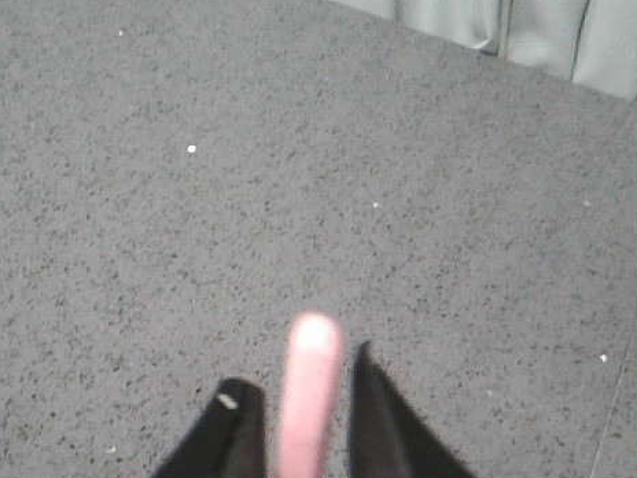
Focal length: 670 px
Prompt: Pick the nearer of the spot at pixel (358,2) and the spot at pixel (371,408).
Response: The spot at pixel (371,408)

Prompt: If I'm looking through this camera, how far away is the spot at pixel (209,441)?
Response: 89 mm

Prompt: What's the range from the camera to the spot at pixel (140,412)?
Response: 312 mm

